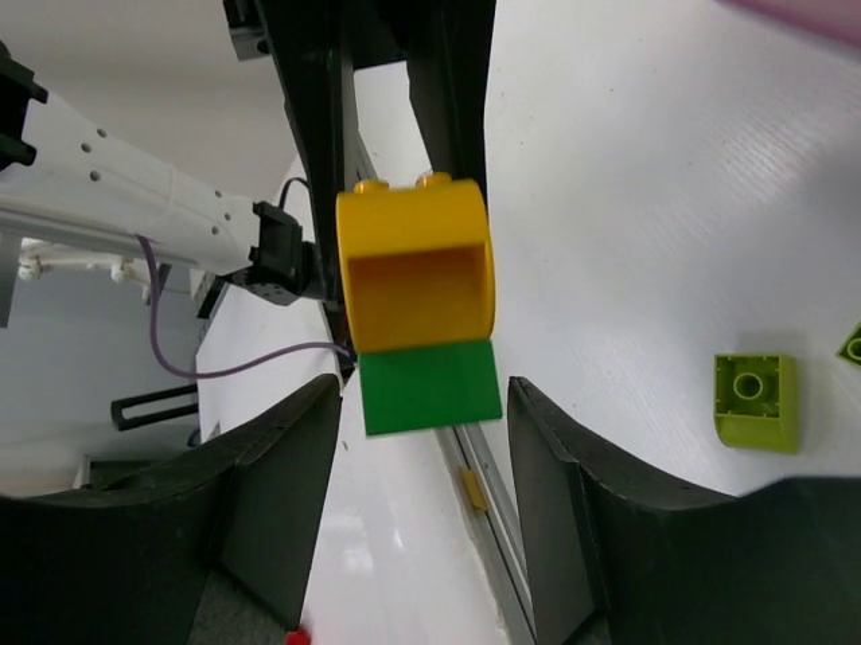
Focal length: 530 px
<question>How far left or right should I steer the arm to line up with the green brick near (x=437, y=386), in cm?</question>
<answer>Right: 0.5 centimeters.</answer>
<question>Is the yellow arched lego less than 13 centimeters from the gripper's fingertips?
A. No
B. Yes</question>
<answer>B.</answer>
